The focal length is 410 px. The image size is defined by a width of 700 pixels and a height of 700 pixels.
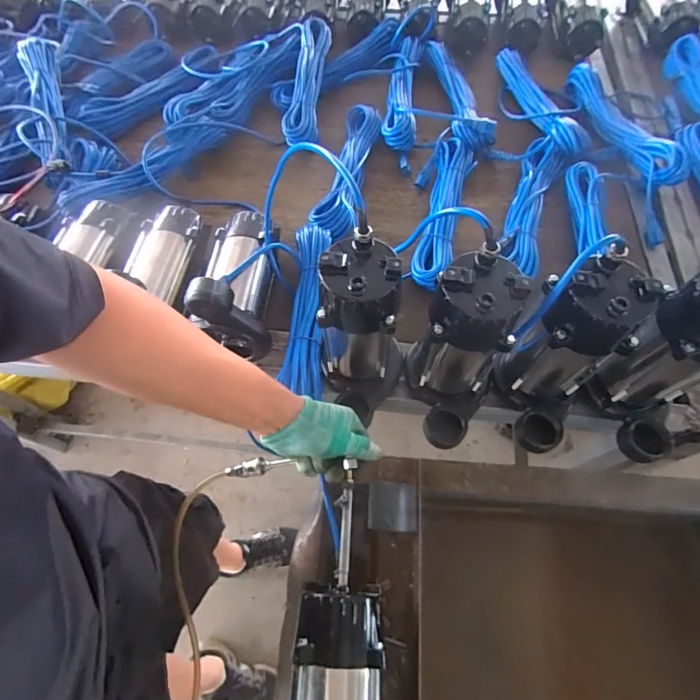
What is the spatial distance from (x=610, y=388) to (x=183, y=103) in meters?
0.967

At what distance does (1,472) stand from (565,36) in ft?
4.073

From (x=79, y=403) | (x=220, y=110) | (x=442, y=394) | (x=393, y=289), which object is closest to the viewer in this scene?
(x=393, y=289)

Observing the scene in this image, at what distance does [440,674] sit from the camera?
63.1 cm

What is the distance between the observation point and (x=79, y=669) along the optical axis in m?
0.286

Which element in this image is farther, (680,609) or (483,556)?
(483,556)

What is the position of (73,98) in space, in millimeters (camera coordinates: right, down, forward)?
(-600, -546, 879)

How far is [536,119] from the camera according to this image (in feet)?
2.613

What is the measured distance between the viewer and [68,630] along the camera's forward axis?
0.282m

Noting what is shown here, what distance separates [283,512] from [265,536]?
0.307 ft

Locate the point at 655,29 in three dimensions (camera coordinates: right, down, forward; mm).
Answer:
(700, -736, 930)

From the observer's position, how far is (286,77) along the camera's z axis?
0.888 meters

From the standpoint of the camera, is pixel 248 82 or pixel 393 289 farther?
pixel 248 82

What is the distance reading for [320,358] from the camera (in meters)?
0.597

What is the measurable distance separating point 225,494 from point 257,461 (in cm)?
86.4

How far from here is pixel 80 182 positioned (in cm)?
72.7

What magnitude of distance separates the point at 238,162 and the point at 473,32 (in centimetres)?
62.7

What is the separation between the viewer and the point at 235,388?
416 mm

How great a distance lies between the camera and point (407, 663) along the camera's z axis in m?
0.451

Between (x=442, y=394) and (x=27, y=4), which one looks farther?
(x=27, y=4)

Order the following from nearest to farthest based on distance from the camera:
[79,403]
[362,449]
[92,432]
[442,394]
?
[362,449] → [442,394] → [92,432] → [79,403]

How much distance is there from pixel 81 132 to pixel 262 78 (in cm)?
39.4

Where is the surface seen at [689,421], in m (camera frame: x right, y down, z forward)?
(0.478, 0.100, 0.570)
